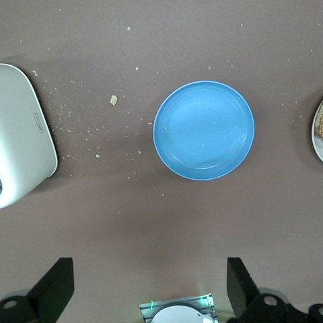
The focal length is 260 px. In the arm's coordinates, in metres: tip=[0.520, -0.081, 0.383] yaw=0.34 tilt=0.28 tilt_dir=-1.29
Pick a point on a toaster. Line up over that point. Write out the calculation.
Toaster: pixel (0, 134)
Going straight down, the gripper lands at: (165, 127)
Offset right in the image ≈ -0.238 m
Offset up in the image ≈ 0.027 m (as if seen from straight overhead; perspective puts the point's pixel below the landing spot)
Image right, in the arm's axes = (cos(yaw), sin(yaw)) = (cos(0.34), sin(0.34)) = (0.943, 0.333)
Image up, in the arm's axes = (-sin(yaw), cos(yaw)) = (-0.333, 0.943)
Move = offset right × image right + offset up × image up = -0.238 × (0.943, 0.333) + 0.027 × (-0.333, 0.943) = (-0.233, -0.054) m
Target = tip + move = (0.520, -0.081) + (-0.233, -0.054) = (0.287, -0.135) m
Distance to move = √((-0.233)² + (-0.054)²) = 0.239 m
Lined up before the move (within 0.02 m)? 0.239 ≥ 0.02, so no
